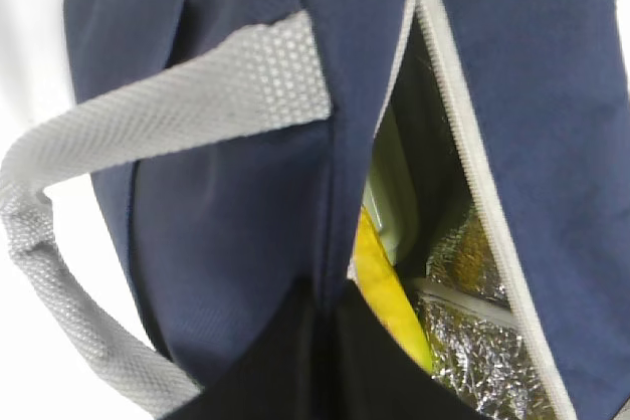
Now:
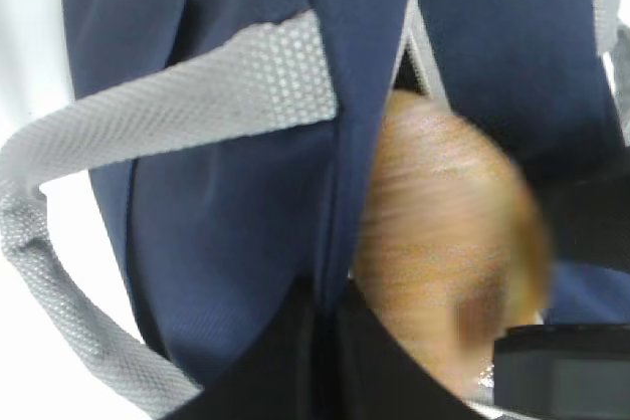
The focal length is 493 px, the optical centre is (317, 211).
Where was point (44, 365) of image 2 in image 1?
[50, 369]
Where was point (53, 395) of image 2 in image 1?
[59, 399]
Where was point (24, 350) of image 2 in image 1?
[30, 354]
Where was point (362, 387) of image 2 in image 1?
on the gripper
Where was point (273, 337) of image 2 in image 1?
on the gripper
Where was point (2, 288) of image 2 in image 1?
[7, 293]
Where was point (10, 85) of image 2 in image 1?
[13, 91]
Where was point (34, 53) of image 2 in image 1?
[37, 59]
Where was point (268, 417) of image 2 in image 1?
on the gripper
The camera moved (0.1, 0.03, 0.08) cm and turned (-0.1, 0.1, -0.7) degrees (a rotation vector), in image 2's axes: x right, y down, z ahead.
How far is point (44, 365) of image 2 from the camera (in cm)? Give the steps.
Same point in image 1: (50, 369)
Lens distortion: small
Without the rotation = (50, 369) rotated by (0.1, -0.1, 0.7) degrees = (47, 365)
Shift in x = 47 − 44 = 3 px, too small to triangulate
Estimated depth ≈ 28.8 cm
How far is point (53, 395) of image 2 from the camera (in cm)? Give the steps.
Same point in image 1: (59, 399)
Lens distortion: small
Without the rotation = (59, 399) rotated by (0.1, -0.1, 0.7) degrees = (56, 395)
Shift in x = 56 − 53 = 3 px, too small to triangulate
Estimated depth ≈ 29.3 cm
